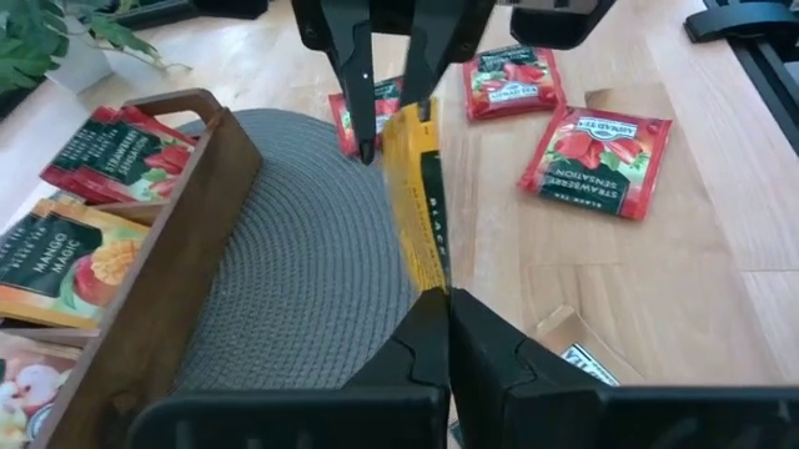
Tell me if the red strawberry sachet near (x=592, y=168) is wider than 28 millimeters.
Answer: yes
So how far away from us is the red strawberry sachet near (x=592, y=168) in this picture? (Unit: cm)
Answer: 22.4 centimeters
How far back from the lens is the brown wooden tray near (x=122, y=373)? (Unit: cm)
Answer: 19.2 centimeters
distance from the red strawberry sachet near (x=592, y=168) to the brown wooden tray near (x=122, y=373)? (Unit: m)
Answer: 0.263 meters
